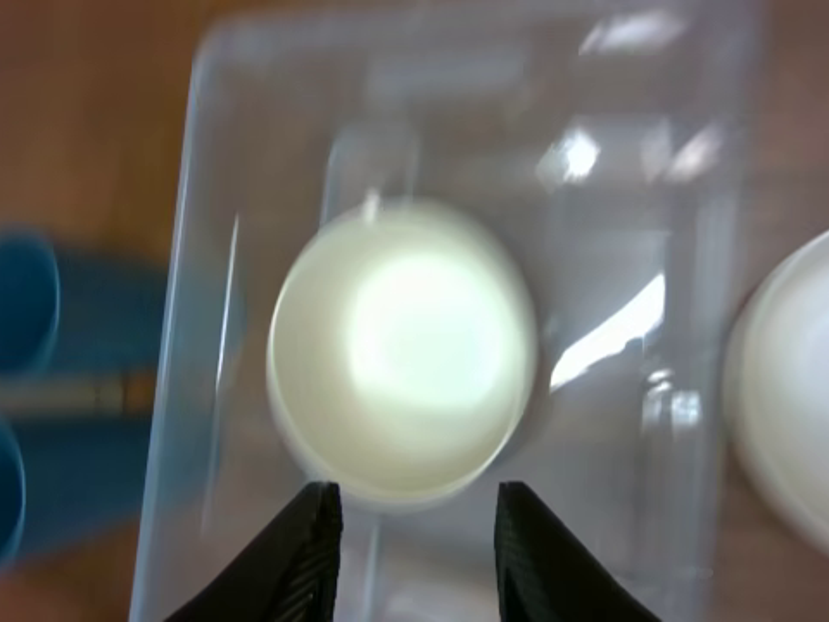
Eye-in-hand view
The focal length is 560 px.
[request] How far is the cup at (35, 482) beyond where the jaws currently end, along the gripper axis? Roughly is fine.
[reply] 17 centimeters
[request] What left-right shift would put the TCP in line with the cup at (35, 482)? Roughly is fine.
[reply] Left 21 centimeters
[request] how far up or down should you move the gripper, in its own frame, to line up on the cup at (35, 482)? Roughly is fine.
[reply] Down 15 centimeters
